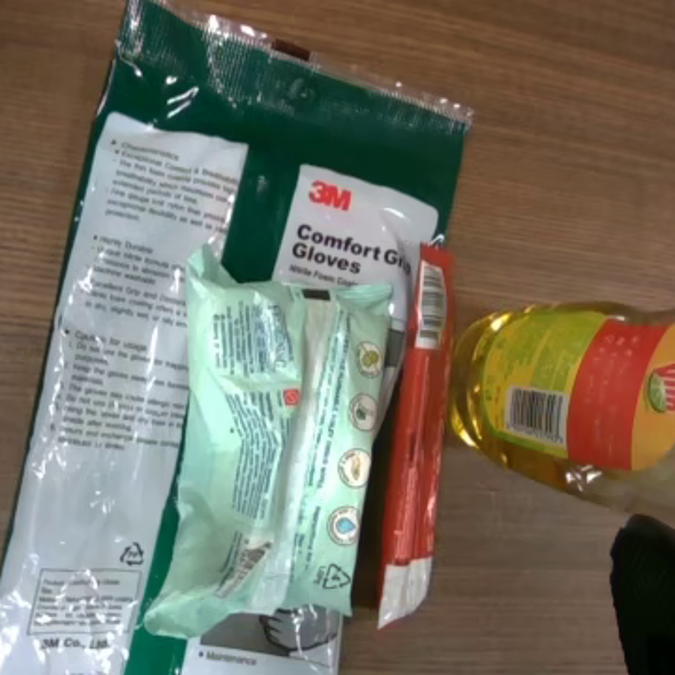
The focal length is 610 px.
Is the slim red packet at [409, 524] on the gripper's line, within 50 mm? Yes or no?
=> no
Is the pale green wipes pack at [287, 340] on the gripper's line, within 25 mm? Yes or no?
=> yes
Say the depth of the pale green wipes pack. [mm]
=> 194
